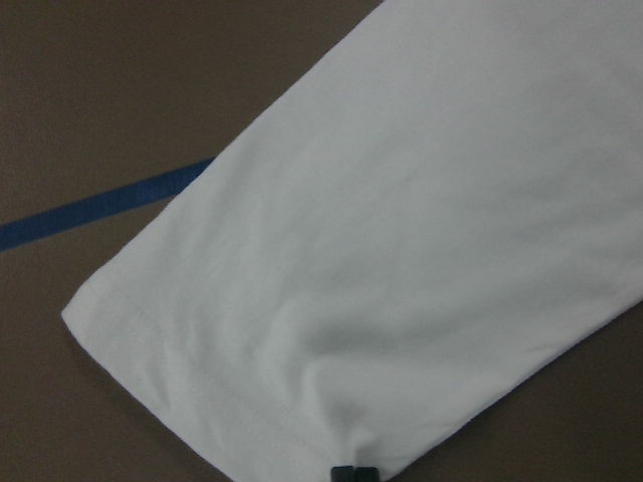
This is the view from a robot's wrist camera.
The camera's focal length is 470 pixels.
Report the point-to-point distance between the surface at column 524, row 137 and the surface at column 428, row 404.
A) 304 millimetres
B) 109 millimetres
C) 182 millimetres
B
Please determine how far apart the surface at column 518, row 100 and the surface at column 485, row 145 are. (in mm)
23 millimetres
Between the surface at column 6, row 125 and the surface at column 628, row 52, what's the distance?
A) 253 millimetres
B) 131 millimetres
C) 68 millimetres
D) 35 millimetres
A
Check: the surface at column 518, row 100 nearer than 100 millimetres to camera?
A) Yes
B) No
B
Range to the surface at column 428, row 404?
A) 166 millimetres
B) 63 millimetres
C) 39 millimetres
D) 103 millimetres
A
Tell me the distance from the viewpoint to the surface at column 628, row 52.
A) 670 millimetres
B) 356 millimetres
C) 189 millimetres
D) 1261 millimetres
C
